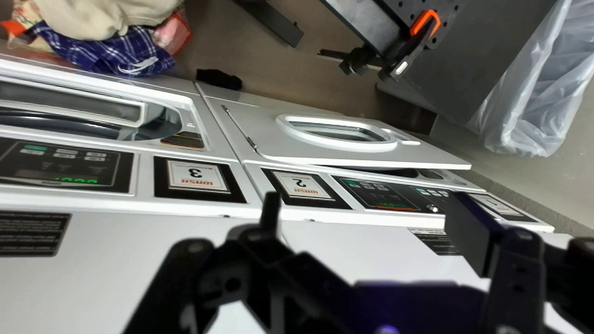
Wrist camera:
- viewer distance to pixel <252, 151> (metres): 0.678
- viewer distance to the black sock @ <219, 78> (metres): 1.345
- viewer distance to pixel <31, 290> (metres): 0.243
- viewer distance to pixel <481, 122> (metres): 1.015
